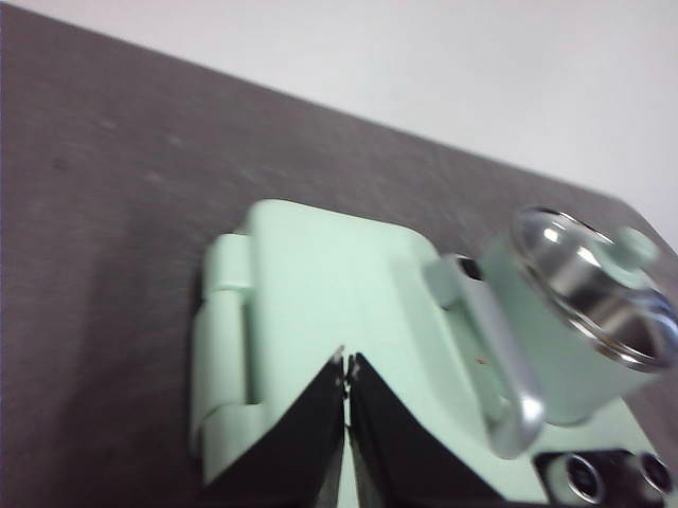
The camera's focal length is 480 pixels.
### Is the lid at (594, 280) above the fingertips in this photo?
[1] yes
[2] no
[1] yes

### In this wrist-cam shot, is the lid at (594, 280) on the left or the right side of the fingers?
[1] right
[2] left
[1] right

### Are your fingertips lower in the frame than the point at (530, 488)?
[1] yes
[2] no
[2] no

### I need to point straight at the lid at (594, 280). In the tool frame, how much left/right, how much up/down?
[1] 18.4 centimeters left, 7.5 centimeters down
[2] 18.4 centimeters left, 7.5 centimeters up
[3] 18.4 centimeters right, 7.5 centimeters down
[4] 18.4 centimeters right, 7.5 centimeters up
[3] 18.4 centimeters right, 7.5 centimeters down

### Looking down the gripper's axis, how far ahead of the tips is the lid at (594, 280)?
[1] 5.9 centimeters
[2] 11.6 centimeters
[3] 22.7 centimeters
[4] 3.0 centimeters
[3] 22.7 centimeters

